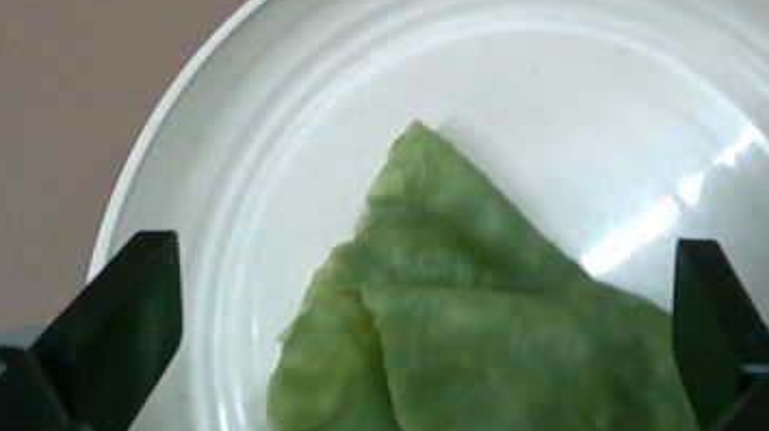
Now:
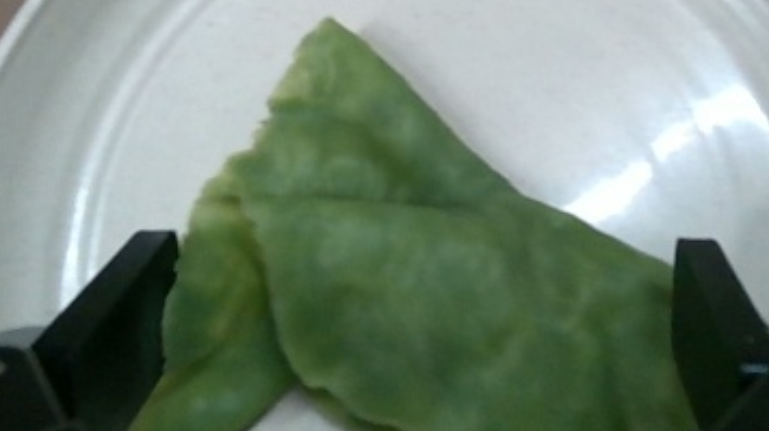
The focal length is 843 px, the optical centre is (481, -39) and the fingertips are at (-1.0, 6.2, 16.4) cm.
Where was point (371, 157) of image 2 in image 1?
[459, 246]
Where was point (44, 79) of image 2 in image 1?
[166, 186]
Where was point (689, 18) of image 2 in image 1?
[727, 105]
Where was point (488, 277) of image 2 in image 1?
[576, 356]
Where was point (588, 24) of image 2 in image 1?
[638, 114]
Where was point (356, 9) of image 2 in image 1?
[434, 108]
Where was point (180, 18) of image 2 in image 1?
[278, 120]
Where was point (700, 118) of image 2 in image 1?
[740, 194]
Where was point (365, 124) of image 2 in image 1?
[454, 218]
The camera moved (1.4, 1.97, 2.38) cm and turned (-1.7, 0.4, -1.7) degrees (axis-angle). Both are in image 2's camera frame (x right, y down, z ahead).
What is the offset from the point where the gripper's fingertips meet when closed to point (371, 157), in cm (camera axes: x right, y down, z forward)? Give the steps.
Match in image 1: (459, 246)
Lens distortion: small
Without the rotation = (459, 246) rotated by (1.7, -0.4, 1.7) degrees = (445, 218)
Parallax in x = 445 - 371 = 74 px
Pixels from centre = 445 - 481 = -36 px
Depth = (focal length * move right - pixels from centre * move ahead) / parallax = (843 * 1.4 - (-36) * 2.38) / 74 = (1180.2 - (-85.68)) / 74 = 1265.88 / 74 = 17.1 cm
Right of the camera = (x - centre x) * depth / focal length = (371 - 481) * 17.1 / 843 = -2.2 cm
Down from the camera = (y - centre y) * depth / focal length = (157 - (-39)) * 17.1 / 843 = 4.0 cm
From the fingertips = (right, down, depth) - fingertips = (-2.2, 4.0, 17.1) - (-1.0, 6.2, 16.4) = (-1.2, -2.2, 0.7) cm
Would the fingertips close on that exact spot? no
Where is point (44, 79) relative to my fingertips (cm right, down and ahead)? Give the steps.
Match in image 1: (166, 186)
Lens distortion: small
Without the rotation = (166, 186) rotated by (1.7, -0.4, 1.7) degrees = (155, 151)
Parallax in x = 155 - 44 = 111 px
Pixels from centre = 155 - 481 = -326 px
Depth = (focal length * move right - pixels from centre * move ahead) / parallax = (843 * 1.4 - (-326) * 2.38) / 111 = (1180.2 - (-775.88)) / 111 = 1956.08 / 111 = 17.6 cm
Right of the camera = (x - centre x) * depth / focal length = (44 - 481) * 17.6 / 843 = -9.1 cm
Down from the camera = (y - centre y) * depth / focal length = (79 - (-39)) * 17.6 / 843 = 2.5 cm
From the fingertips = (right, down, depth) - fingertips = (-9.1, 2.5, 17.6) - (-1.0, 6.2, 16.4) = (-8.1, -3.7, 1.2) cm
Would the fingertips close on that exact spot? no
